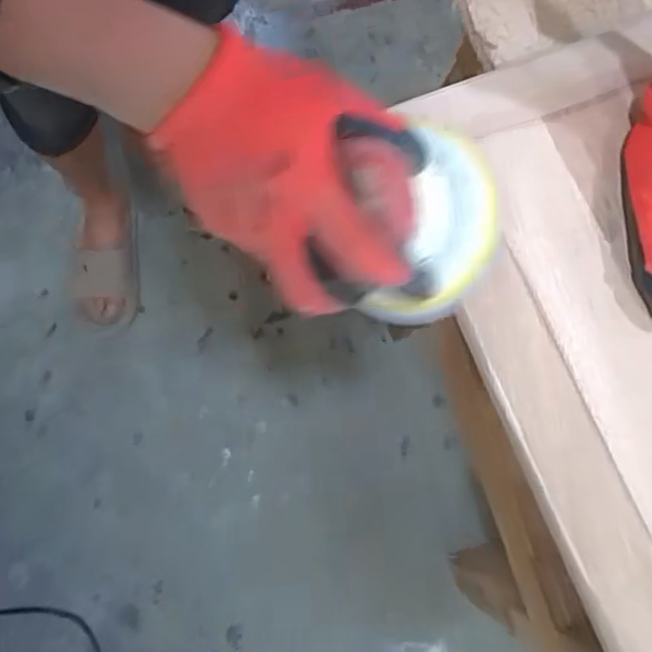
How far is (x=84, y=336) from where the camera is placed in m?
1.09

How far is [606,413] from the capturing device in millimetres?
373

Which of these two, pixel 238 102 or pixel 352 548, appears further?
pixel 352 548

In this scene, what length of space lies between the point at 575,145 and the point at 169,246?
2.771ft

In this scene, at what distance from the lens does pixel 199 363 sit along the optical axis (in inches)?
43.56

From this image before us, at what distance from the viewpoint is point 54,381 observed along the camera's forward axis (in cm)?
108.2

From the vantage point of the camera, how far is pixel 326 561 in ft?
3.56

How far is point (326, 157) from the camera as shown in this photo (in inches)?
11.72

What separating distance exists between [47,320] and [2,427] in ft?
0.62

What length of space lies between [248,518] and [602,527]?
30.91 inches

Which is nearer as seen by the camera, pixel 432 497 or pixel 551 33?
pixel 551 33

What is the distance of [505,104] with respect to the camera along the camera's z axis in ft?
1.28

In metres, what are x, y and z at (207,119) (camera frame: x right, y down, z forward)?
(-0.057, -0.099, 0.286)

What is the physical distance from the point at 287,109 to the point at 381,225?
71 mm

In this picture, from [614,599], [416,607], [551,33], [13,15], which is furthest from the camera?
[416,607]

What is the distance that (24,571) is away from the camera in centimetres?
104.1

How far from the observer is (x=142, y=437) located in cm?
108.7

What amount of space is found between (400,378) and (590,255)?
0.76 metres

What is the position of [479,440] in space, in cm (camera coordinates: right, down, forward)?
(16.0, 11.3, 76.0)

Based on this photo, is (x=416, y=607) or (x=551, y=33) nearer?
(x=551, y=33)

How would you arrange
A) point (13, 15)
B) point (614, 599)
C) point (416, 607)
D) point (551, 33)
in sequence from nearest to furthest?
point (13, 15) < point (614, 599) < point (551, 33) < point (416, 607)

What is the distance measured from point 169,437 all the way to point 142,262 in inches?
11.89

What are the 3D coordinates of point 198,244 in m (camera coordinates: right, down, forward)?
(-0.234, -0.153, 1.120)
